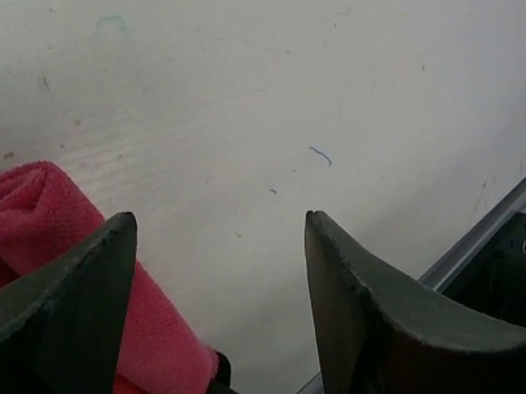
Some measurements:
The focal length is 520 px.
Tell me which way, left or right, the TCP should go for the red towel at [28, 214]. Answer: Pretty sure it's left.
